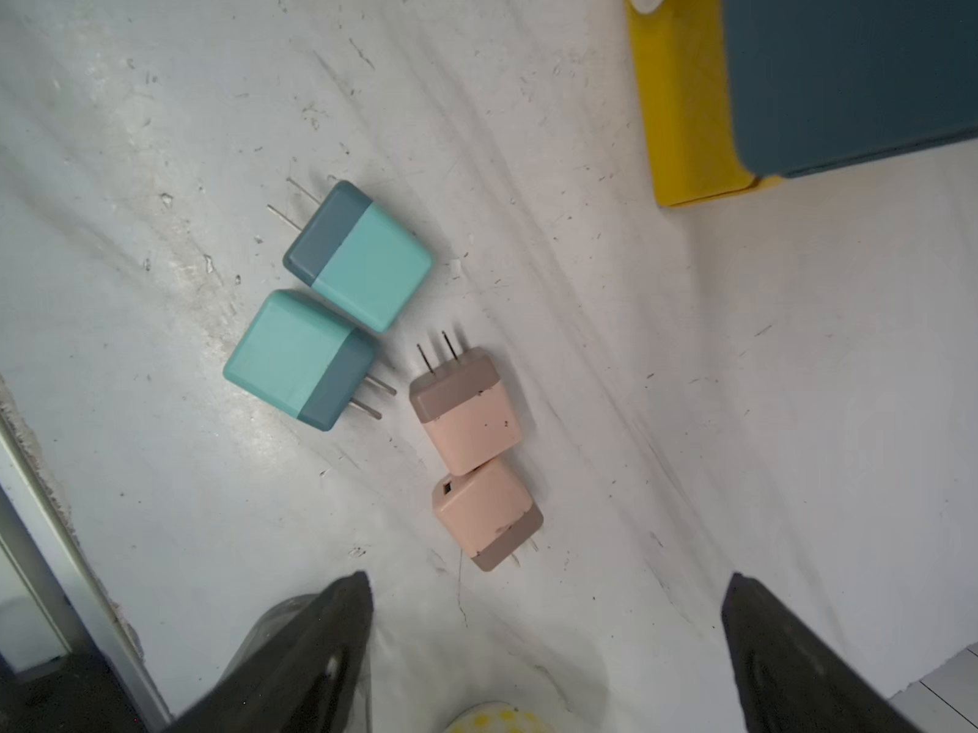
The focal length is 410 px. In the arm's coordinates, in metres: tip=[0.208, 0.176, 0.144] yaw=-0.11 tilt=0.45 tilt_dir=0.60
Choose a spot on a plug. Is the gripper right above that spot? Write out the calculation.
Plug: at (459, 398)
Spot straight below the gripper: (473, 439)
Offset right in the picture ≈ -0.006 m
Offset up in the picture ≈ 0.019 m
Picture right, in the arm's axes = (cos(yaw), sin(yaw)) = (cos(-0.11), sin(-0.11)) = (0.994, -0.110)
Picture up, in the arm's axes = (-sin(yaw), cos(yaw)) = (0.110, 0.994)
Move = offset right × picture right + offset up × picture up = -0.006 × (0.994, -0.110) + 0.019 × (0.110, 0.994) = (-0.004, 0.020) m
Goal = tip + move = (0.208, 0.176) + (-0.004, 0.020) = (0.204, 0.196) m
Length of the move = √((-0.004)² + 0.020²) = 0.02040 m
Lined up (within 0.02 m)? 0.02040 ≥ 0.02, so no
